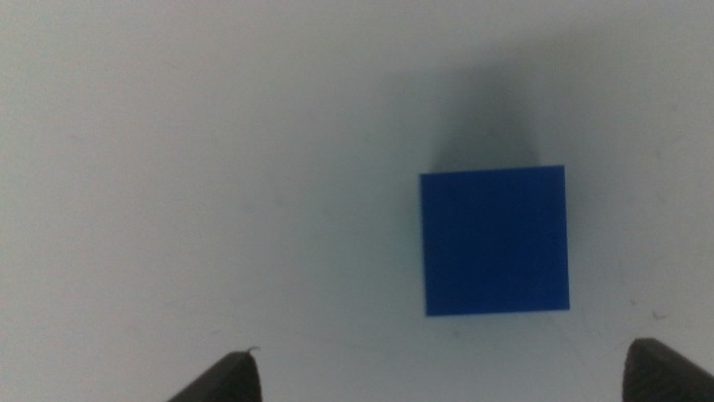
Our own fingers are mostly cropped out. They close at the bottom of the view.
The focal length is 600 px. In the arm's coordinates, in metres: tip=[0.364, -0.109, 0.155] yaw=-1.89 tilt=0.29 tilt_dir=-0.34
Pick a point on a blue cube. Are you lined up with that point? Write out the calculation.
Blue cube: at (493, 210)
Where the gripper would land: (432, 305)
Gap right in the image ≈ 0.022 m
Gap up in the image ≈ 0.033 m
Image right, in the arm's axes = (cos(yaw), sin(yaw)) = (cos(-1.89), sin(-1.89)) = (-0.314, -0.949)
Image up, in the arm's axes = (-sin(yaw), cos(yaw)) = (0.949, -0.314)
Move = gap right × image right + gap up × image up = 0.022 × (-0.314, -0.949) + 0.033 × (0.949, -0.314) = (0.024, -0.031) m
Target = tip + move = (0.364, -0.109) + (0.024, -0.031) = (0.388, -0.140) m
Distance to move = √(0.024² + (-0.031)²) = 0.039 m
Lined up (within 0.02 m)? 0.039 ≥ 0.02, so no
